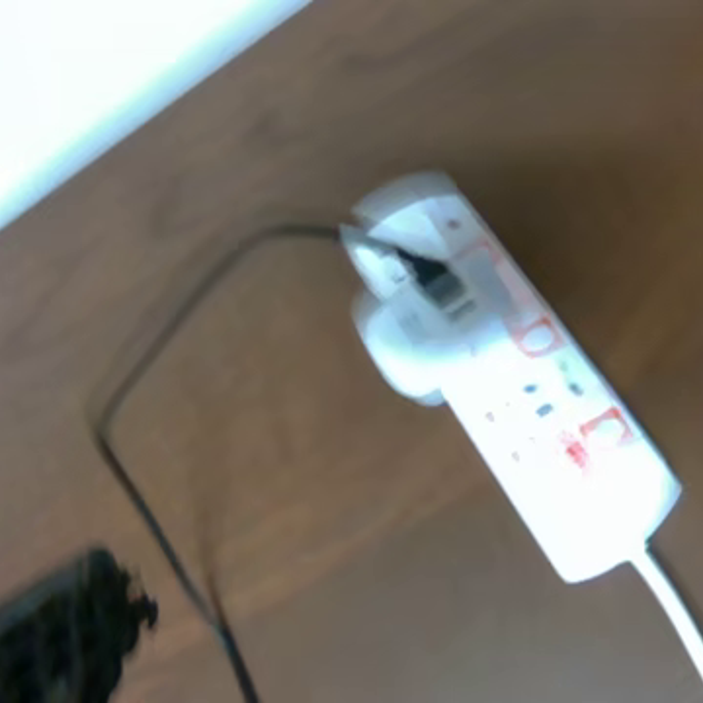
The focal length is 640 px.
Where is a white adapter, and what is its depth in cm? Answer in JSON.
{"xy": [471, 344], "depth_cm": 27.7}
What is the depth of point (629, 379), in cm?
30.6
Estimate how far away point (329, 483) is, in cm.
33.5
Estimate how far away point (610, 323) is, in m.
0.317
